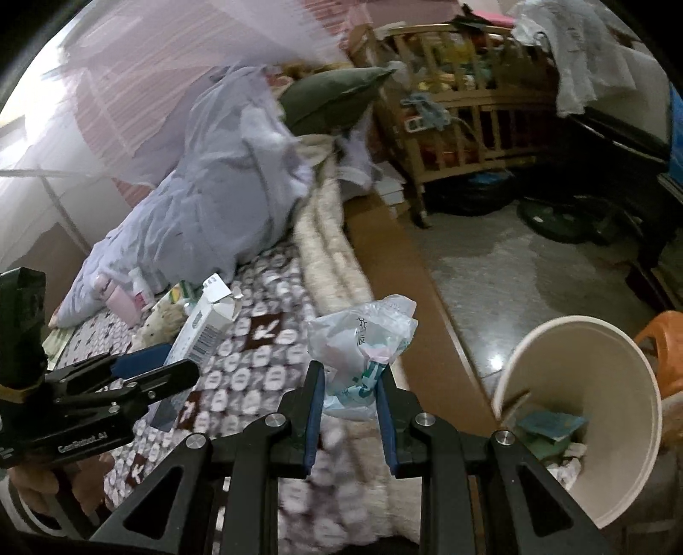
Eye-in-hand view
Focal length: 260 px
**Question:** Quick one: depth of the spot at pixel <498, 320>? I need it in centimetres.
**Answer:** 66.5 cm

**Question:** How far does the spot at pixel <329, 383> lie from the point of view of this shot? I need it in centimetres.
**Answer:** 11.5 cm

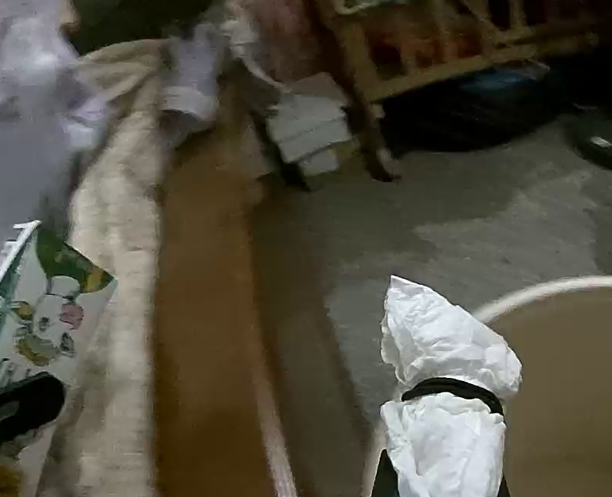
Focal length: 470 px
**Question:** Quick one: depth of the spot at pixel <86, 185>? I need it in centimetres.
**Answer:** 36.4 cm

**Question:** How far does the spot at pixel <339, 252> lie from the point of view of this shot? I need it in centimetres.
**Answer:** 96.2 cm

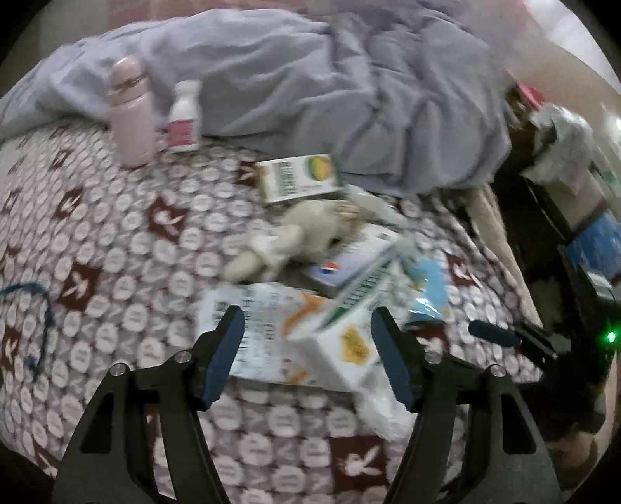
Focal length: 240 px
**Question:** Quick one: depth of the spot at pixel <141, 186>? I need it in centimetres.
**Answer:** 25.1 cm

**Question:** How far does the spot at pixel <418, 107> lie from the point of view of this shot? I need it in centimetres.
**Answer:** 25.8 cm

